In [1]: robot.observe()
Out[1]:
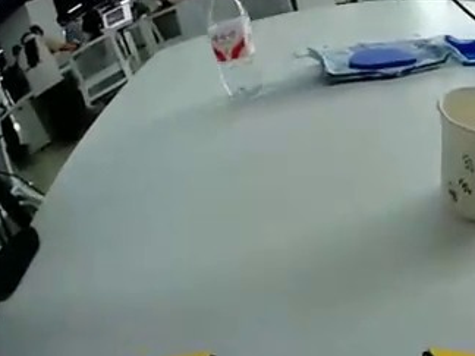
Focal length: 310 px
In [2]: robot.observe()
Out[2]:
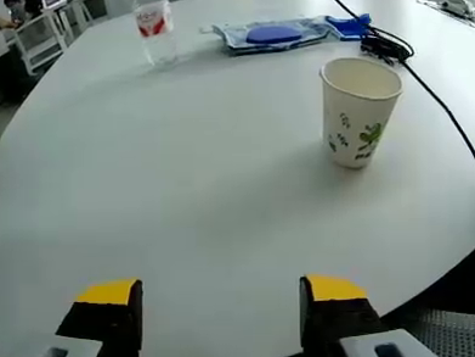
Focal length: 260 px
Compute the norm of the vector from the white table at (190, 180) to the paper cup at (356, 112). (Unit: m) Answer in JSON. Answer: {"estimate_m": 0.151}
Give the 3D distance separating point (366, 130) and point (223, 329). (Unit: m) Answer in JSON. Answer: {"estimate_m": 0.176}
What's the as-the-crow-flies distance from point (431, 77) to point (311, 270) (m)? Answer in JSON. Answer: {"estimate_m": 0.405}
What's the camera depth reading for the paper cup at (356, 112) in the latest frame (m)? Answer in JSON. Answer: {"estimate_m": 0.170}
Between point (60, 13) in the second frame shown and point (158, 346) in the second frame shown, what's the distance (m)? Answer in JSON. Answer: {"estimate_m": 3.888}
